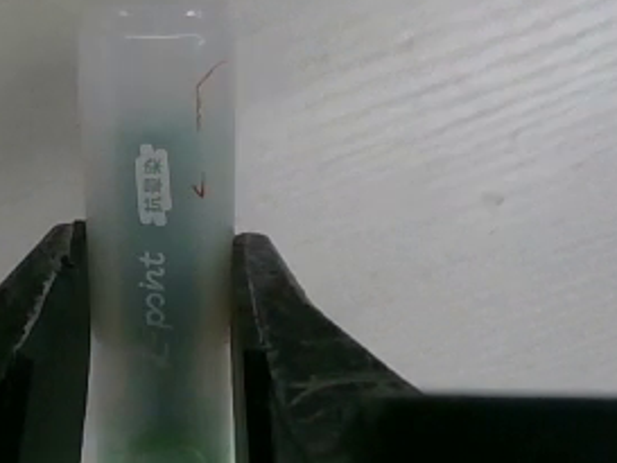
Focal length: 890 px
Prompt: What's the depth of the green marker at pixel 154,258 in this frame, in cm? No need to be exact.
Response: 14

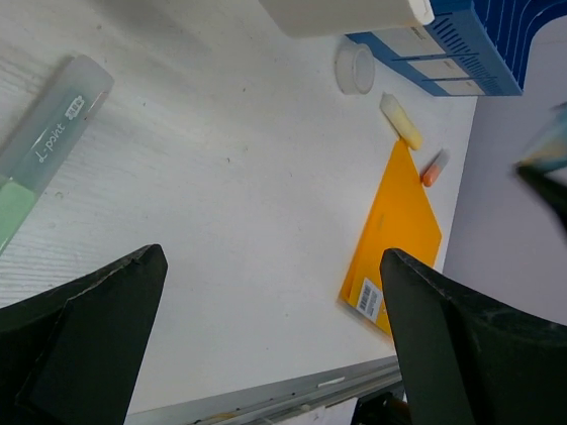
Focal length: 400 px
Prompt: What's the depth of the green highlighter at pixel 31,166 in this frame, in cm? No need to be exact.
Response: 19

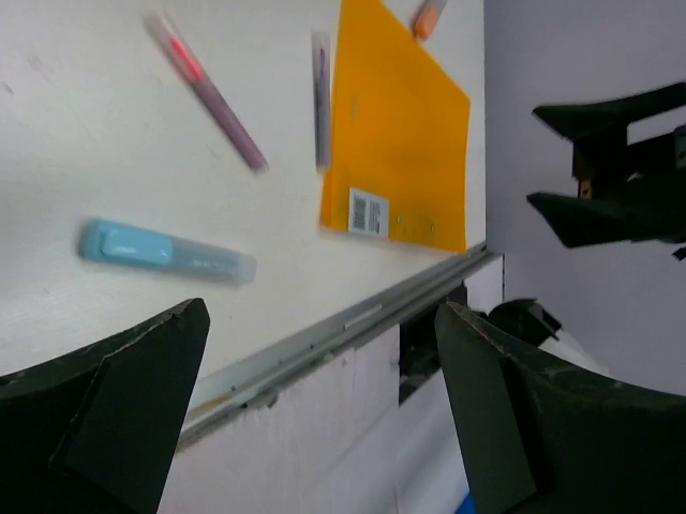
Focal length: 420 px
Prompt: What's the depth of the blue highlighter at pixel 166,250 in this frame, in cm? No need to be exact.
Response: 25

